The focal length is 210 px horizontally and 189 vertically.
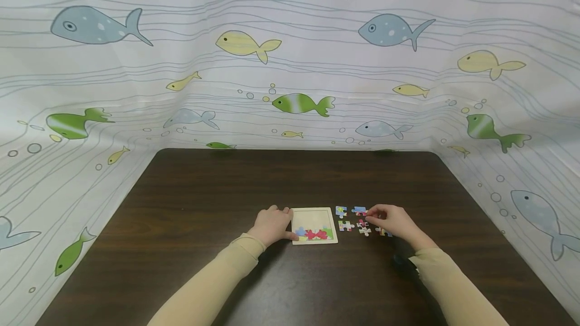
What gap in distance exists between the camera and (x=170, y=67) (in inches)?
18.80

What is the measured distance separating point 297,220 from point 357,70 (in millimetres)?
449

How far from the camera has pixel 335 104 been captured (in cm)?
59.3

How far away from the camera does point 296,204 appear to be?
583 mm

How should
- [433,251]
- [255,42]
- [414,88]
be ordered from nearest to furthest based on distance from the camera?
[433,251] → [255,42] → [414,88]

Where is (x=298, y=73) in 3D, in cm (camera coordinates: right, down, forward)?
(1.1, -24.8, 52.5)

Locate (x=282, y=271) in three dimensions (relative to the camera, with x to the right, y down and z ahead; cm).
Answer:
(-2.5, 26.4, 46.0)

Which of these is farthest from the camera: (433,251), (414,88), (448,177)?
(448,177)

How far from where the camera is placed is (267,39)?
464 millimetres

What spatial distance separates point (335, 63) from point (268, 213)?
1.393 ft

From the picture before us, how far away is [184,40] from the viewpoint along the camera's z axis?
17.28 inches

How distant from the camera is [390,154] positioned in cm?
79.8

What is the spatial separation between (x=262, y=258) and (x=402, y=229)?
317mm

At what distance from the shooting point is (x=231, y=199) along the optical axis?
0.58m

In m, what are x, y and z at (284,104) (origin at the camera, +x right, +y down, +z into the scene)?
(-0.026, -0.184, 0.592)

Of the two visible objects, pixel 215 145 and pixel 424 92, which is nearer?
pixel 424 92

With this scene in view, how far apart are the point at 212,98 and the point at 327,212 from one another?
0.47 metres

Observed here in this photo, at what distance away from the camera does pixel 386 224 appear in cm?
47.7

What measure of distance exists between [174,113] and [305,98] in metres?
0.38

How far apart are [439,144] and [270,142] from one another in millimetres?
586

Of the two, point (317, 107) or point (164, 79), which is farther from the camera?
point (317, 107)

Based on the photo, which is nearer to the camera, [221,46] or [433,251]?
[433,251]

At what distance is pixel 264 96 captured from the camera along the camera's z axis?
0.57 meters
